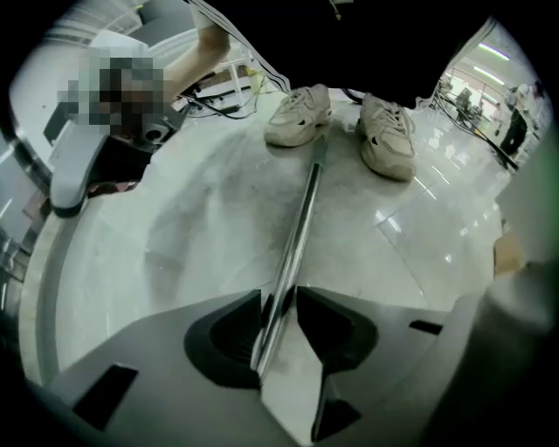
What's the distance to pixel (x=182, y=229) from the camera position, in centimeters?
17.2 cm

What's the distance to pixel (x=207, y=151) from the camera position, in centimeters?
30.3 cm

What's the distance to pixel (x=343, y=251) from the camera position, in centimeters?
12.7 cm

